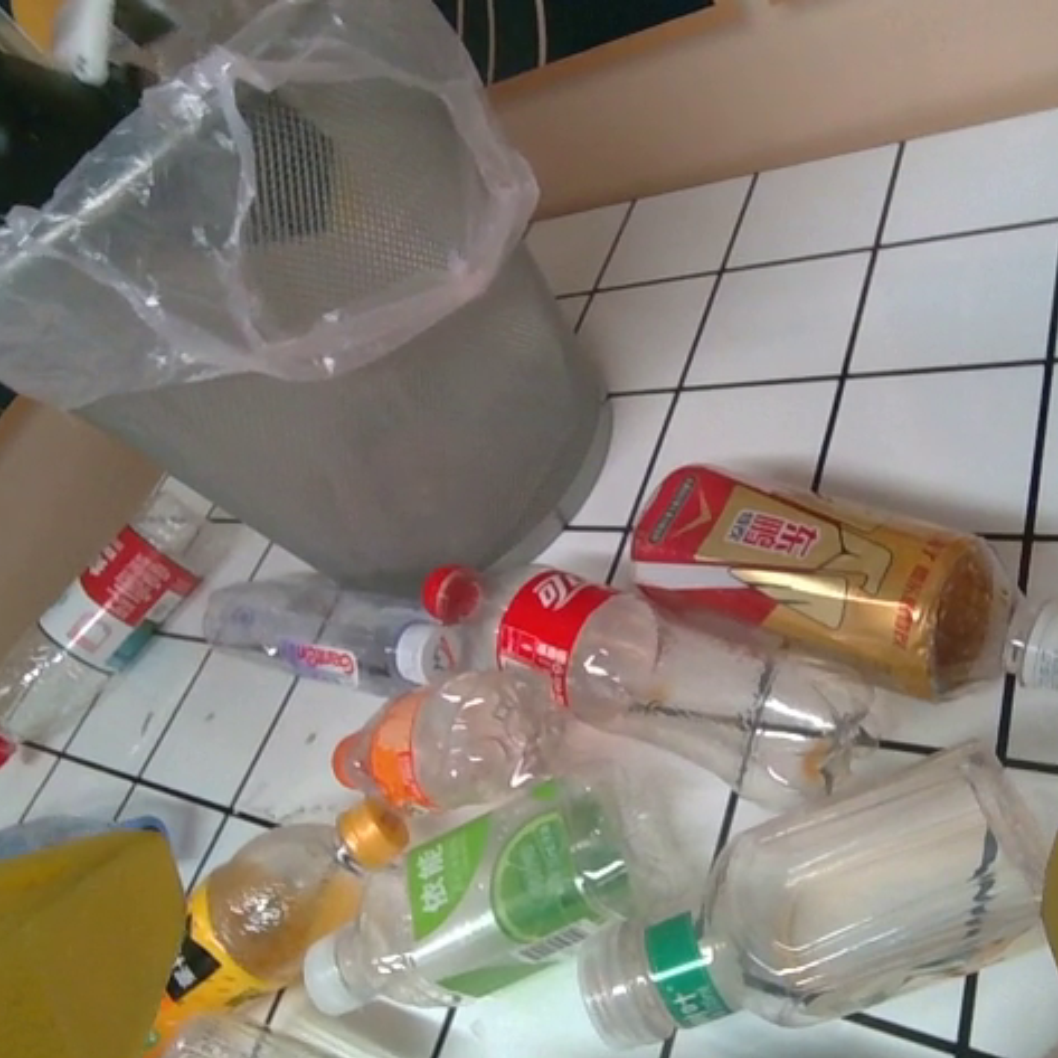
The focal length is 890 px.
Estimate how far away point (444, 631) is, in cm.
45.9
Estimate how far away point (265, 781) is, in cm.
50.8
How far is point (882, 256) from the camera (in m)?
0.51
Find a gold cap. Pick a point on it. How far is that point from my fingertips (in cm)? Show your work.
Where the fingertips would meet: pixel (609, 872), depth ≈ 9.3 cm
Gold cap: pixel (374, 837), depth ≈ 39.6 cm
Forward = object depth − fingertip depth = 39.6 − 9.3 = 30.3 cm
Right of the fingertips ≈ -9.9 cm
Down from the fingertips ≈ 9.7 cm
Total distance = √(forward² + right² + down²) = √(30.3² + (-9.9)² + 9.7²) = 33.3 cm
